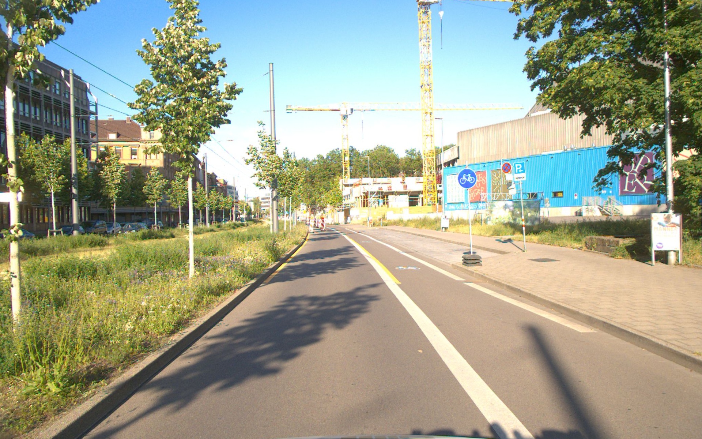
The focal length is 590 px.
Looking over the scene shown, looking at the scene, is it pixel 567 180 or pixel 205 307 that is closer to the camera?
pixel 205 307

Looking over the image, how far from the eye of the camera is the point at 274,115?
34756 millimetres

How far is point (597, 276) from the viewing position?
12.9 metres

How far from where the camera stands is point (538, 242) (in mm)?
25596

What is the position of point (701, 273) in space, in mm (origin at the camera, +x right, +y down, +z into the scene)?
(7287, 1168, 12480)

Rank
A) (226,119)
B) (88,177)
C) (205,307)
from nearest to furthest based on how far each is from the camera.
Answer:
(205,307) < (226,119) < (88,177)

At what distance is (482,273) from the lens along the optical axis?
51.1 ft

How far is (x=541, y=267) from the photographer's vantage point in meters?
15.4

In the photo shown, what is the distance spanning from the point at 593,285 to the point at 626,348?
4976 millimetres

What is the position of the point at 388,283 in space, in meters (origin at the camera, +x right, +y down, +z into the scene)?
(0.76, 1.51, 13.87)

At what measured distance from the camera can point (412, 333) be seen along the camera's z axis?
7.90 metres

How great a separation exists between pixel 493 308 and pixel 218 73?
27.0ft

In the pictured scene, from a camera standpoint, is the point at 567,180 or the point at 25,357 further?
the point at 567,180

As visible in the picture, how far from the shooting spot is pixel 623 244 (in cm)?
1765

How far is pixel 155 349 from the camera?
6.32 meters

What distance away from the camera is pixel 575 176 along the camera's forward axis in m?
73.2

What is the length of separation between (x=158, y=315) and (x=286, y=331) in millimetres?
1635

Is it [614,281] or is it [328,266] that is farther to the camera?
[328,266]

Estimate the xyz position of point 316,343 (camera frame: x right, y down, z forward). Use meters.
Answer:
(-0.49, 1.47, 7.13)

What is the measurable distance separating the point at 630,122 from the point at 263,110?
71.3ft

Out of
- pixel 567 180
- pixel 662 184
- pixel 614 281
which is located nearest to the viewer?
pixel 614 281

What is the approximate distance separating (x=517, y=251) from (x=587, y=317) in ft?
41.1

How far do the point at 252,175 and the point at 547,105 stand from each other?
53.2ft
